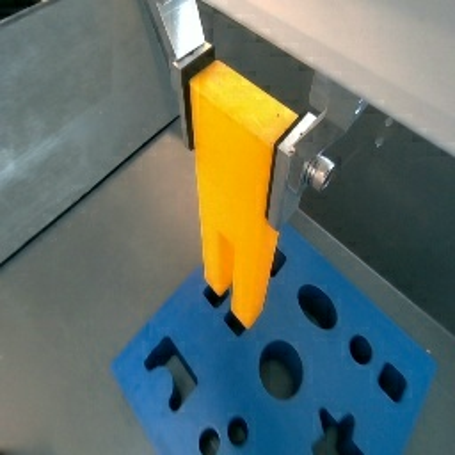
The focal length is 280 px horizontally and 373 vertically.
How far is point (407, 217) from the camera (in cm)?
32.1
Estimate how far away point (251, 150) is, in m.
0.118
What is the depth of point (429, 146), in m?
0.285
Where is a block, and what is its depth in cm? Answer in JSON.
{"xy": [237, 207], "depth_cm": 14.8}
